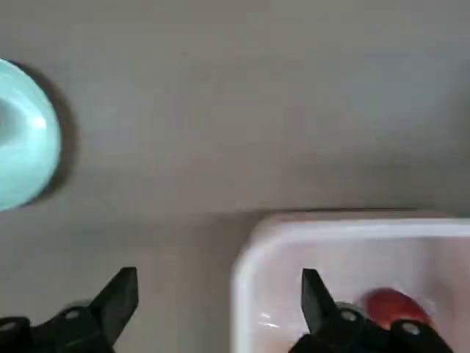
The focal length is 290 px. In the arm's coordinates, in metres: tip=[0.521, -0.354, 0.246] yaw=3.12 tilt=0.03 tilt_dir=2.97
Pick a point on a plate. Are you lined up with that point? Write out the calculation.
Plate: pixel (30, 132)
Going straight down, the gripper lands at: (227, 193)
Gap right in the picture ≈ -0.261 m
Gap up in the picture ≈ 0.085 m
Picture right, in the arm's axes = (cos(yaw), sin(yaw)) = (cos(3.12), sin(3.12)) = (-1.000, 0.022)
Picture up, in the arm's axes = (-sin(yaw), cos(yaw)) = (-0.022, -1.000)
Move = gap right · picture right + gap up · picture up = -0.261 · (-1.000, 0.022) + 0.085 · (-0.022, -1.000) = (0.259, -0.091) m
Target = tip + move = (0.521, -0.354) + (0.259, -0.091) = (0.780, -0.445) m
Length of the move = √(0.259² + (-0.091)²) = 0.275 m
Lined up (within 0.02 m)? 0.275 ≥ 0.02, so no
